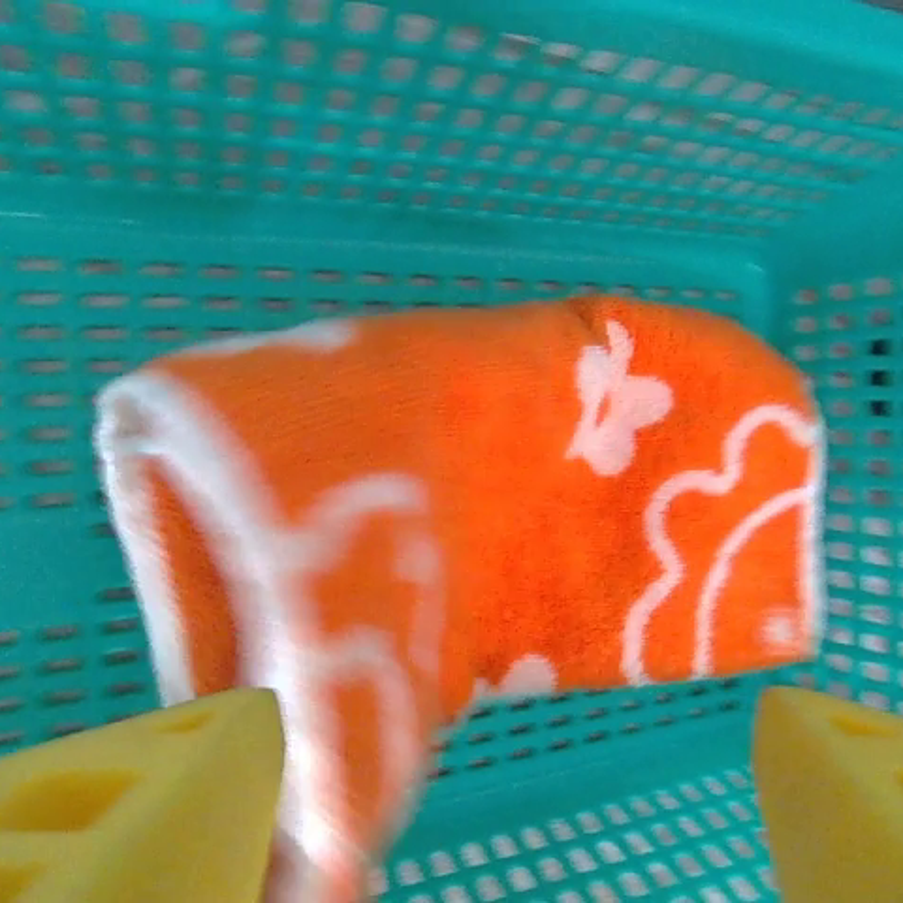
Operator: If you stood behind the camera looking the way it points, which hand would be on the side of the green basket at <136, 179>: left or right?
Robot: left
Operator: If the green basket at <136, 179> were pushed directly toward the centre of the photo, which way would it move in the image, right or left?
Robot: right
